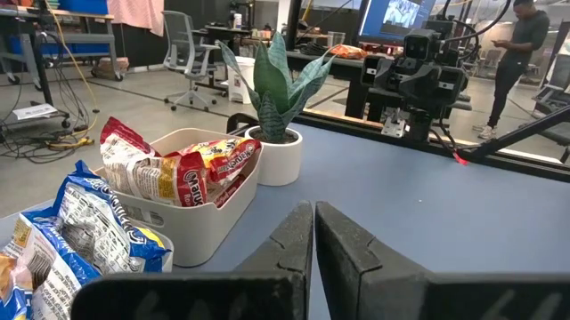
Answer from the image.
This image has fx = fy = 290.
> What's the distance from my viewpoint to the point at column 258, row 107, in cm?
46.0 centimetres or so.
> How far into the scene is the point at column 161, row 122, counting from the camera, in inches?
I'd estimate 127.5 inches.
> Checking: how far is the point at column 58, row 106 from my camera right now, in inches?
About 130.2 inches.
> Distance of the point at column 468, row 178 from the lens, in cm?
The camera is 57.3 centimetres from the point at column 468, row 178.
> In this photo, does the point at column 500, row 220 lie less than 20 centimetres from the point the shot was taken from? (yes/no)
no
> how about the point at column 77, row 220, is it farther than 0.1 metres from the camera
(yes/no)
yes
